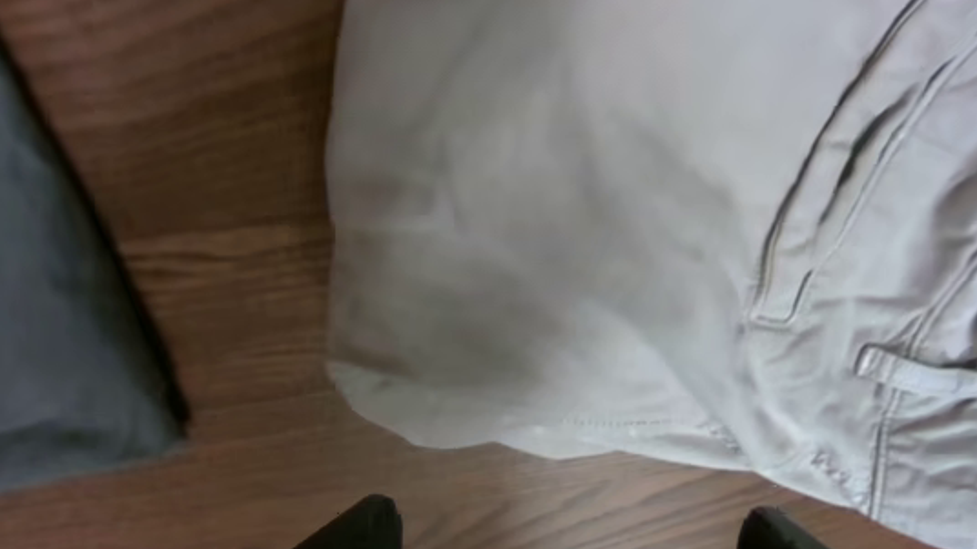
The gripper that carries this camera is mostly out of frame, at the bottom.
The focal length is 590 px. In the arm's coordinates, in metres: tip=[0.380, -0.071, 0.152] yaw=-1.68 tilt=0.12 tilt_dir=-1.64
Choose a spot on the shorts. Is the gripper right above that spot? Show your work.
Shorts: at (591, 227)
Where the gripper would land: (531, 283)
Offset right in the picture: about 0.019 m
Offset up in the picture: about 0.018 m
Picture right, in the arm's axes = (cos(yaw), sin(yaw)) = (cos(-1.68), sin(-1.68)) = (-0.109, -0.994)
Picture up, in the arm's axes = (-sin(yaw), cos(yaw)) = (0.994, -0.109)
Move = offset right * picture right + offset up * picture up = 0.019 * (-0.109, -0.994) + 0.018 * (0.994, -0.109) = (0.016, -0.021) m
Goal = tip + move = (0.380, -0.071) + (0.016, -0.021) = (0.396, -0.092) m
Distance to move = sqrt(0.016^2 + (-0.021)^2) = 0.026 m
Lined up (within 0.02 m)? 0.026 >= 0.02, so no
